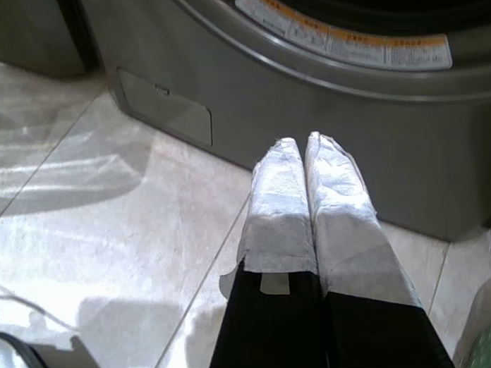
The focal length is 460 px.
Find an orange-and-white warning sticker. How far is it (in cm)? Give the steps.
Position in the image: (408, 53)
Edges: (236, 5), (451, 63)
Size in the image = √((451 - 236)² + (63 - 5)²) = 223 px
True size ≈ 23.9 cm
Depth = focal length · true size / size in the image = 460 · 23.9 / 223 = 49.3 cm
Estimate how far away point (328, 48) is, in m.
0.504
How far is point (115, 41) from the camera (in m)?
0.628
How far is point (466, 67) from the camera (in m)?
0.459
